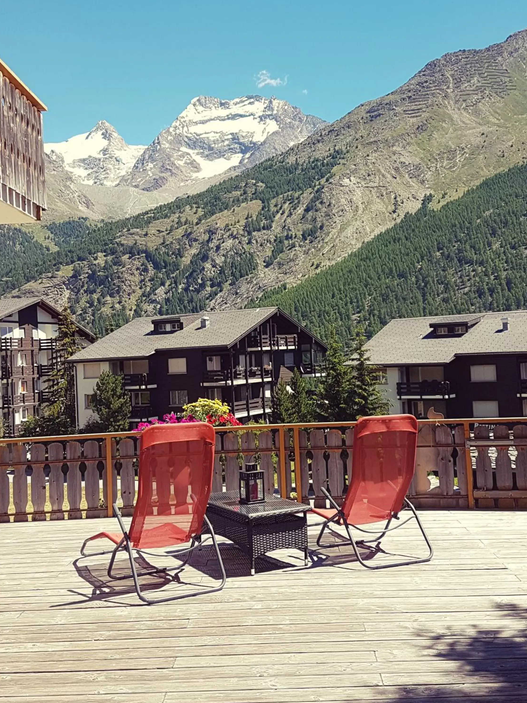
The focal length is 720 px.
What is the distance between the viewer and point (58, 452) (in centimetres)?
816

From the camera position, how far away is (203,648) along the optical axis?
4132mm

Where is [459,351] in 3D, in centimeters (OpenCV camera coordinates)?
(1330, -1, 4856)

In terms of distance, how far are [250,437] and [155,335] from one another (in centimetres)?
4372

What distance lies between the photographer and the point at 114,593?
5379 mm

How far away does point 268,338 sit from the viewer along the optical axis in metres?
50.2

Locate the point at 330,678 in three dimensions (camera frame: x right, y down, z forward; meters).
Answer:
(0.34, 1.65, 3.62)

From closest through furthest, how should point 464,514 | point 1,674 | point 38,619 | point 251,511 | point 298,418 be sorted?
point 1,674, point 38,619, point 251,511, point 464,514, point 298,418

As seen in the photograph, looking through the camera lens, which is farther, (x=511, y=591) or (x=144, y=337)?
(x=144, y=337)

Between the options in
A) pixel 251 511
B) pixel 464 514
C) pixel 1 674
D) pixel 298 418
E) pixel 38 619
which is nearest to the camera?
pixel 1 674

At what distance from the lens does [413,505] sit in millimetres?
7828

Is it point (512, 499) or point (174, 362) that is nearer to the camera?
point (512, 499)

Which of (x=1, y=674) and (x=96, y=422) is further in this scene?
(x=96, y=422)

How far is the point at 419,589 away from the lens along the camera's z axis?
203 inches

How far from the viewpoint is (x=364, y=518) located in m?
6.07

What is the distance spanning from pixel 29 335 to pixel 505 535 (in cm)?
5021

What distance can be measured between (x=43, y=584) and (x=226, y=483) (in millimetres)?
2897

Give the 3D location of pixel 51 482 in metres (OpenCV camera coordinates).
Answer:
(-2.40, 1.48, 8.12)

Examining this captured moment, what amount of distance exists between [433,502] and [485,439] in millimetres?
941

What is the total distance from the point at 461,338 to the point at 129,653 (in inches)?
1941

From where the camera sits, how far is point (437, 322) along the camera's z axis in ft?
174

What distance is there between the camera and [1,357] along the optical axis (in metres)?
50.3

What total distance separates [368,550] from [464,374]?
4420 centimetres
